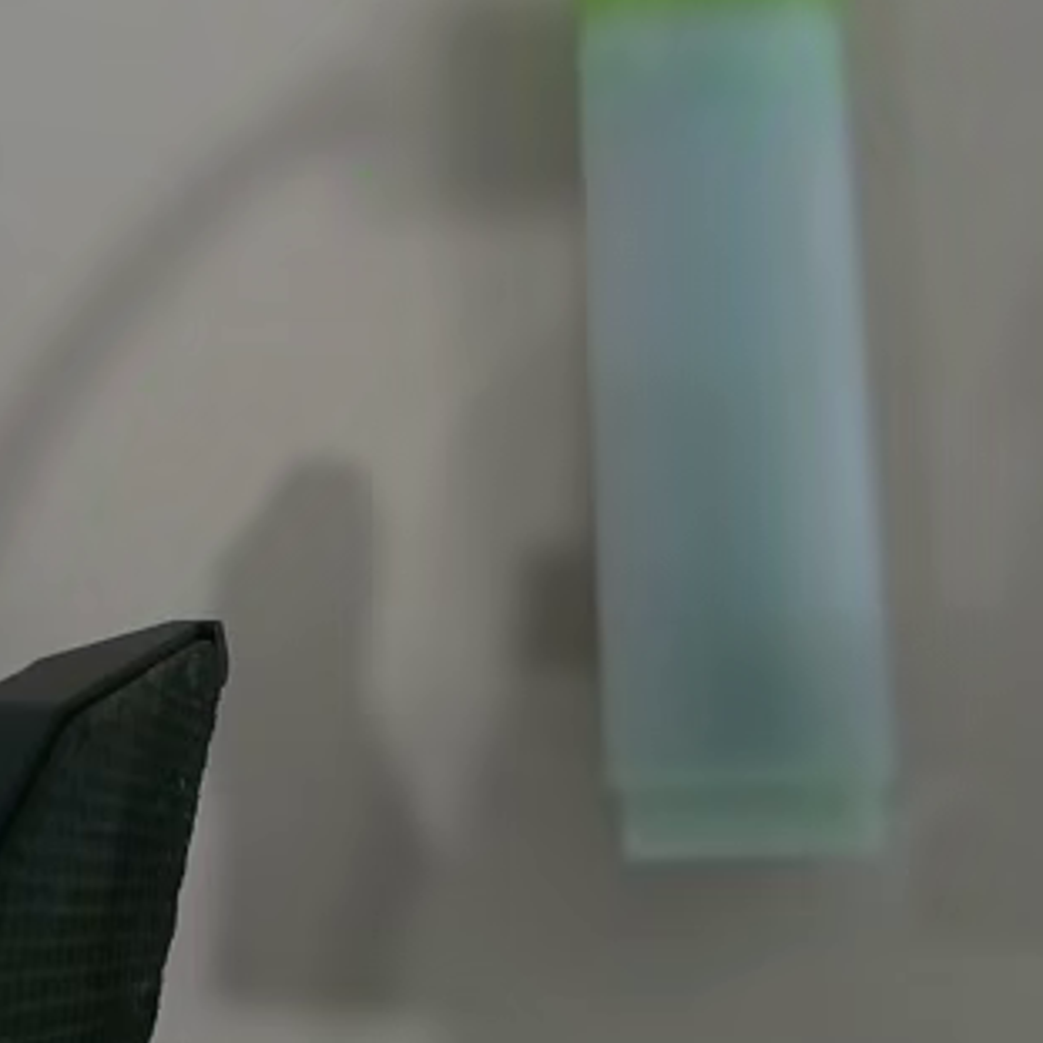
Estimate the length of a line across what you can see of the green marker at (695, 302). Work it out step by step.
Physical span ≈ 2.6 cm
Edge pixels: (588, 307), (859, 296)
Span in pixels = √((859 - 588)² + (307 - 296)²) = 271 px
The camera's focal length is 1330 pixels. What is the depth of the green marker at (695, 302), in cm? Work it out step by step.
Depth = focal length × physical span / span in pixels = 1330 × 2.6 / 271 = 12.8 cm
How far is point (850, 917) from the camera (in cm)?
12.0
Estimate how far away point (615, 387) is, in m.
0.126
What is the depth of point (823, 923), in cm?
12.1
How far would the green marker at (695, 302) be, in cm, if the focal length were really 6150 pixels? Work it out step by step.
Depth = focal length × physical span / span in pixels = 6150 × 2.6 / 271 = 59.0 cm
